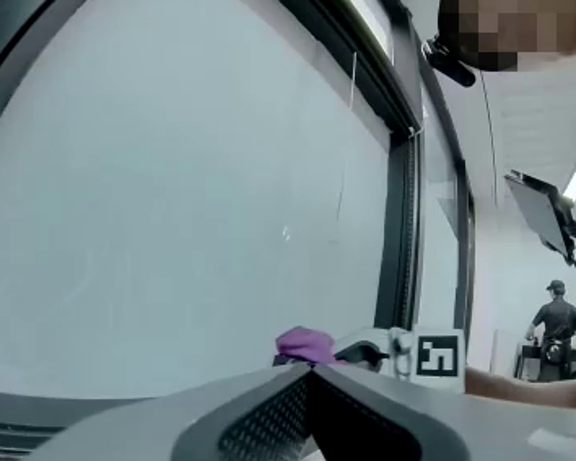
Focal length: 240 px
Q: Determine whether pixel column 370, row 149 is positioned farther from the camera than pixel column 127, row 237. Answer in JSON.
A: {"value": true}
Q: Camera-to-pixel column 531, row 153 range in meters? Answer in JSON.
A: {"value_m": 1.91}
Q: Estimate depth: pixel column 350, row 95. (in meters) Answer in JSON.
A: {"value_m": 0.62}
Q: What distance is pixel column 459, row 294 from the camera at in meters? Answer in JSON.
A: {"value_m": 1.85}
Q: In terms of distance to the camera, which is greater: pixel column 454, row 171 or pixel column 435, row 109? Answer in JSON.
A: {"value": "pixel column 454, row 171"}
